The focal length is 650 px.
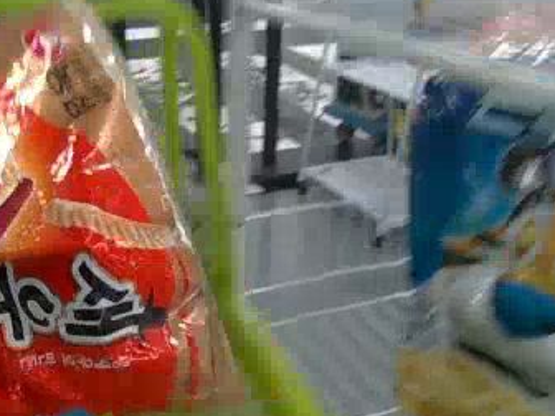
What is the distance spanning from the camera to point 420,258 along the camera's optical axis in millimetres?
507

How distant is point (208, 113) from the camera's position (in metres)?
0.353

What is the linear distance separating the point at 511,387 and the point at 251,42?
29.0 cm

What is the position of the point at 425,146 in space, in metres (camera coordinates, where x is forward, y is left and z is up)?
(0.489, -0.104, 0.044)

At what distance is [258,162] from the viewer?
9.469ft

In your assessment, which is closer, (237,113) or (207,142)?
(207,142)

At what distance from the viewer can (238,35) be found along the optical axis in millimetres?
474

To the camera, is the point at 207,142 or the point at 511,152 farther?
the point at 511,152

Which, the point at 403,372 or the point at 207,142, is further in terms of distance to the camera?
the point at 403,372

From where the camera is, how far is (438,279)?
0.470 meters

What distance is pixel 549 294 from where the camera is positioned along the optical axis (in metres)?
0.405

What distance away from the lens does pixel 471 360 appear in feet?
1.431

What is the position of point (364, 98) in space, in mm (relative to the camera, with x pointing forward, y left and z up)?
(3238, -403, 520)

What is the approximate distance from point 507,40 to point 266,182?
2.240 meters

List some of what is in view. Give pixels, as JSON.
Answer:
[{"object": "orange-red snack bag", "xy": [52, 326]}]

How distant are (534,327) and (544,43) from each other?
194 millimetres

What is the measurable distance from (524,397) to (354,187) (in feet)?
6.883

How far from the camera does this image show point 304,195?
2704 millimetres
